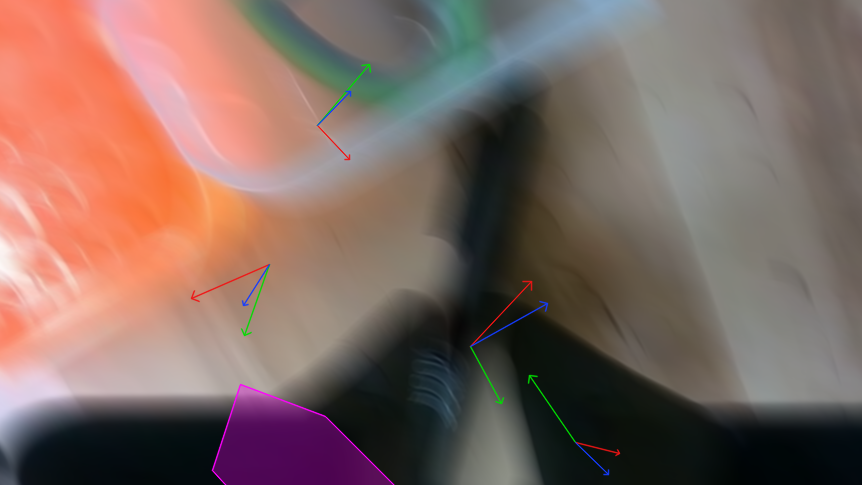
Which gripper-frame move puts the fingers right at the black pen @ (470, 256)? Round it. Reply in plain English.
Shift 0 cm to the left, 2 cm up and 1 cm back.
